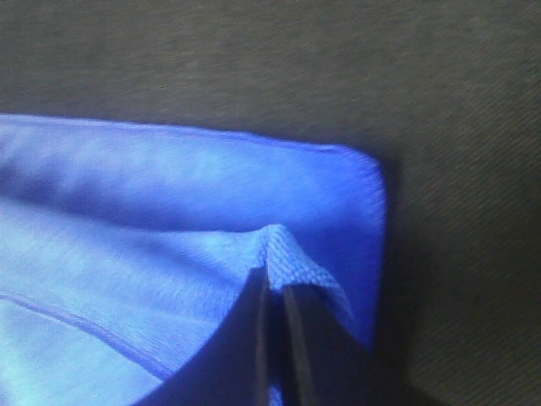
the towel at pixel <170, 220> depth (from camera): 19.5 cm.
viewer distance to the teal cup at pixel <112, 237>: Teal cup not visible.
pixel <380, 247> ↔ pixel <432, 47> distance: 8.6 cm.
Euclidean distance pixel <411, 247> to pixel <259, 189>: 6.6 cm.
